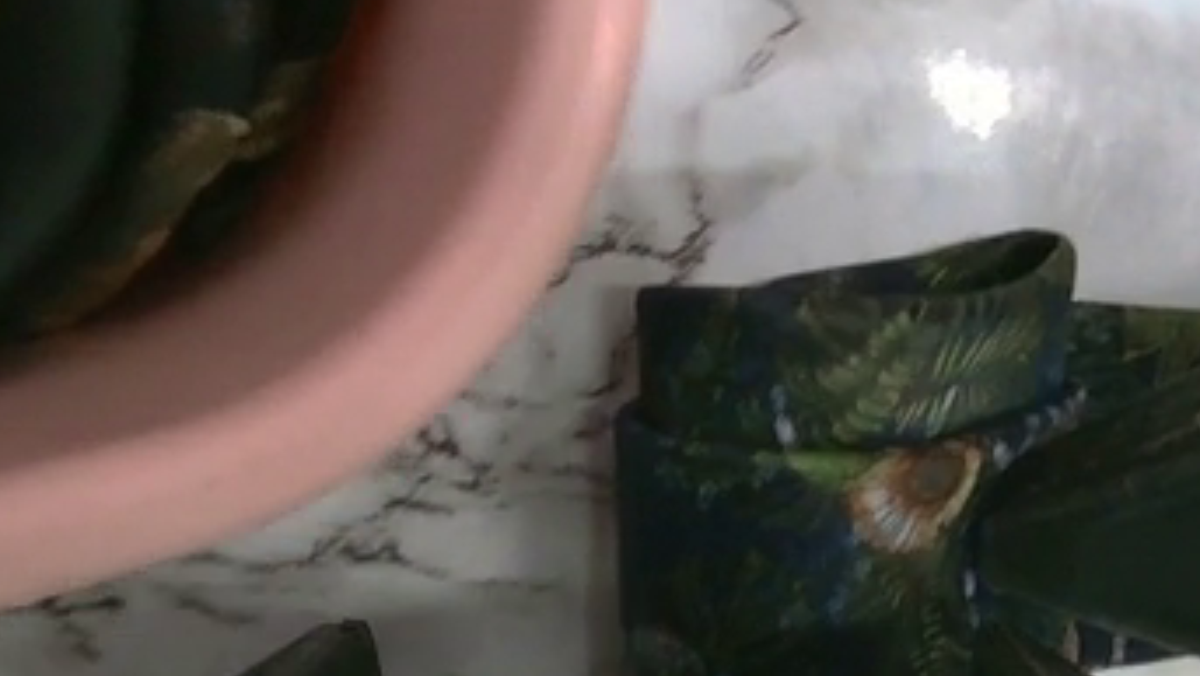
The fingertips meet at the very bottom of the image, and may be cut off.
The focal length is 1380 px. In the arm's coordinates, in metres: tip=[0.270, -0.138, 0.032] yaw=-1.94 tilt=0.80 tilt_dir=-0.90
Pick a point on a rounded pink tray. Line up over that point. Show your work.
Rounded pink tray: at (383, 260)
Spot straight below the gripper: (664, 658)
Error right in the picture: about -0.044 m
Error up in the picture: about 0.046 m
Picture right, in the arm's axes = (cos(yaw), sin(yaw)) = (cos(-1.94), sin(-1.94)) = (-0.361, -0.933)
Picture up, in the arm's axes = (-sin(yaw), cos(yaw)) = (0.933, -0.361)
Move = error right * picture right + error up * picture up = -0.044 * (-0.361, -0.933) + 0.046 * (0.933, -0.361) = (0.059, 0.024) m
Goal = tip + move = (0.270, -0.138) + (0.059, 0.024) = (0.329, -0.114) m
Distance to move = sqrt(0.059^2 + 0.024^2) = 0.064 m
Lined up already (within 0.02 m)? 0.064 >= 0.02, so no
